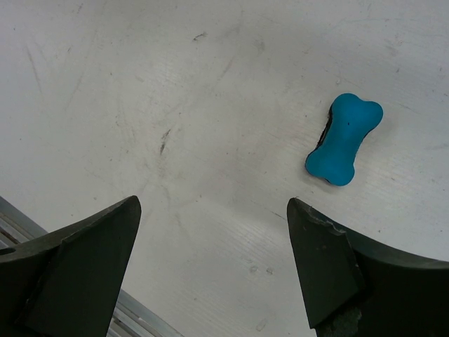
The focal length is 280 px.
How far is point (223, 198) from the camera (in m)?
0.267
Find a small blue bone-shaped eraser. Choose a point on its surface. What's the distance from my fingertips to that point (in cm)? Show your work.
Where the fingertips would meet: at (213, 203), depth ≈ 14.9 cm
Small blue bone-shaped eraser: at (354, 116), depth ≈ 21.7 cm
Ahead = object depth − fingertip depth = 21.7 − 14.9 = 6.8 cm
Right of the fingertips ≈ 10.9 cm
Down from the fingertips ≈ -6.1 cm
Straight-line distance = √(ahead² + right² + down²) = √(6.8² + 10.9² + (-6.1)²) = 14.2 cm
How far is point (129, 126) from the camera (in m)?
0.296
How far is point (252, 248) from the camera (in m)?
0.259
